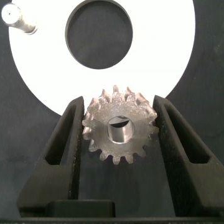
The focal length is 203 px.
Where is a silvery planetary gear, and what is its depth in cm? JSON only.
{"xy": [119, 132], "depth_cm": 11.3}
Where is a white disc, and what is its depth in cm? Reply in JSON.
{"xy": [159, 50], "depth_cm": 14.5}
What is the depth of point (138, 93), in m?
0.105
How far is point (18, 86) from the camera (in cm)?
16.8
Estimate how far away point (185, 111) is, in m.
0.159
